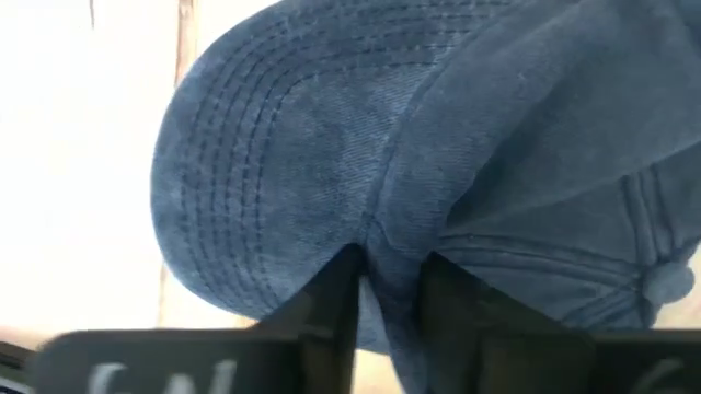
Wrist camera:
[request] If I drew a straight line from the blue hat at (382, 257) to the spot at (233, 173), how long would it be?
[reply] 0.052 meters
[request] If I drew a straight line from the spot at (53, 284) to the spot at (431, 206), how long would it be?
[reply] 0.211 meters
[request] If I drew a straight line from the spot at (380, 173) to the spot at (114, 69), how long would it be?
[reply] 0.125 meters
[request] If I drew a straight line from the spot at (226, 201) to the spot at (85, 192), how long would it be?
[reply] 0.103 meters
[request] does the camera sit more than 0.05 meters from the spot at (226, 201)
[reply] yes
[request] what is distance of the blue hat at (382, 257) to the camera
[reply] 0.093 meters
